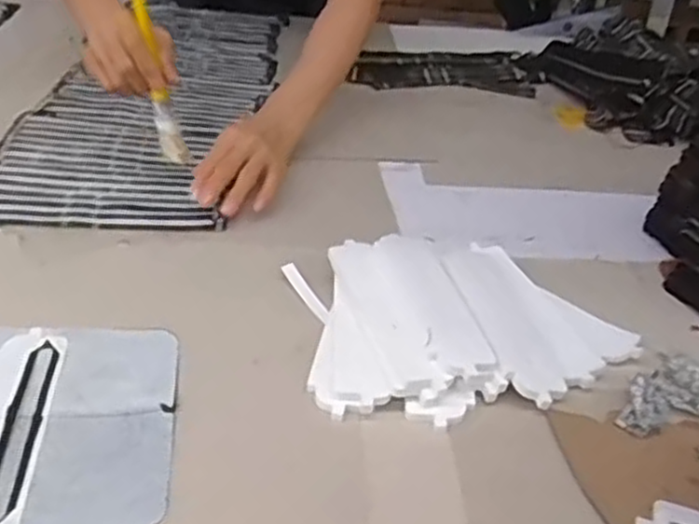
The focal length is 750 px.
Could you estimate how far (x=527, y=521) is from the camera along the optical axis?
0.45m

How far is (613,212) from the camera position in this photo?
0.78 m

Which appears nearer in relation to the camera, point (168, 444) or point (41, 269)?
point (168, 444)

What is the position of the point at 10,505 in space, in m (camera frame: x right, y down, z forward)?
(-0.195, 0.141, 0.442)

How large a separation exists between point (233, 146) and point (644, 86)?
0.59 metres

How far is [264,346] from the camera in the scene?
0.58 m

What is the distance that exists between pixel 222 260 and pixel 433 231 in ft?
0.70

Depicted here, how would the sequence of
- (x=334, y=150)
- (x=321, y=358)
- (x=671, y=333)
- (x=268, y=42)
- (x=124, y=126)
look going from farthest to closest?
(x=268, y=42) → (x=334, y=150) → (x=124, y=126) → (x=671, y=333) → (x=321, y=358)

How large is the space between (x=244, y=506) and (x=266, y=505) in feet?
0.04

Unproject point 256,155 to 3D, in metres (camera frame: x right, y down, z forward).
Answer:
(-0.092, -0.107, 0.764)

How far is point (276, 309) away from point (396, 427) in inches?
6.35

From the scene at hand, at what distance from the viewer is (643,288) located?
0.67 metres

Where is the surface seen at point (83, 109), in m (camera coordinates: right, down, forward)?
(-0.326, -0.187, 0.952)

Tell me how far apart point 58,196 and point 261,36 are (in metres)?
0.57

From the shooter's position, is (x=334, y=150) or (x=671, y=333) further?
(x=334, y=150)

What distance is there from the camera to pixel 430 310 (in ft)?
1.88

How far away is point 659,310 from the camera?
646 mm

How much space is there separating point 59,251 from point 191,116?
37.1 cm

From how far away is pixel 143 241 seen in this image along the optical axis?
0.71m

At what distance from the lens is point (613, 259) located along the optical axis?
0.74m

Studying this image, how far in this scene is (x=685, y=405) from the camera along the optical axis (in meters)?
0.54

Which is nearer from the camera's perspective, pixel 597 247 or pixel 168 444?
pixel 168 444

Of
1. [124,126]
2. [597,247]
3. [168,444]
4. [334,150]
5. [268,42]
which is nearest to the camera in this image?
[168,444]
